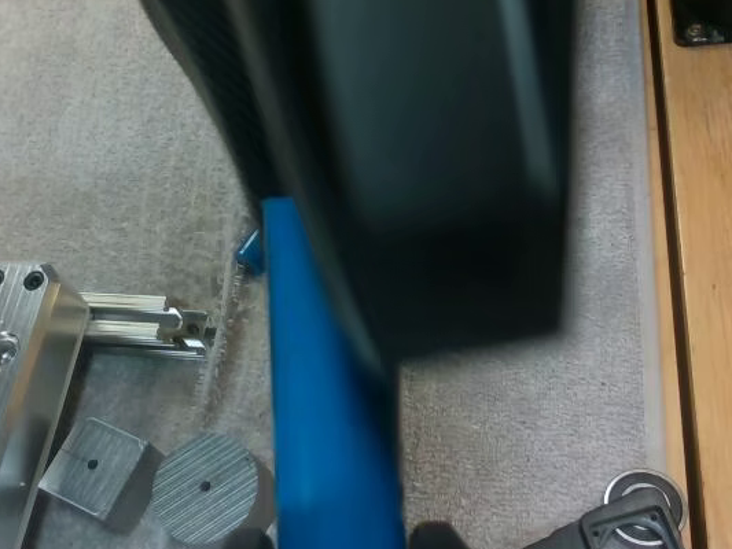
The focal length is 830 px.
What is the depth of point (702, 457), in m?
0.35
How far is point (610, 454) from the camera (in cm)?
35.7
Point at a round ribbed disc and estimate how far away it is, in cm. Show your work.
Pixel: (205, 487)
Edge pixels: (161, 519), (252, 458)
Apparent size = sqrt((252 - 161)^2 + (519 - 458)^2) = 110 px
Real size ≈ 4.8 cm
Depth = focal length * real size / apparent size = 830 * 4.8 / 110 = 36.2 cm
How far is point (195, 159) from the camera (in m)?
0.48
